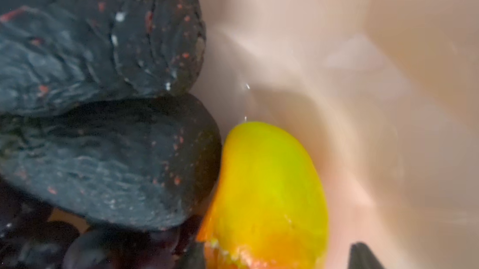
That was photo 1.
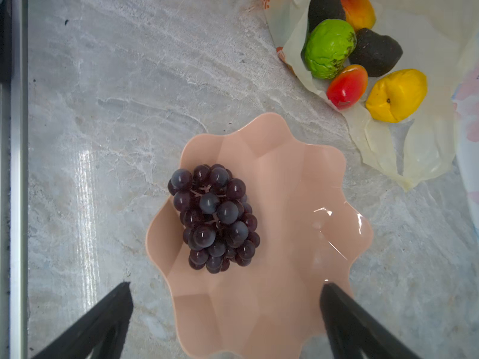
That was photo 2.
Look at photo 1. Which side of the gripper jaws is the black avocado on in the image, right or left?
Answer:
left
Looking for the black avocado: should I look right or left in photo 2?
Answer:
right
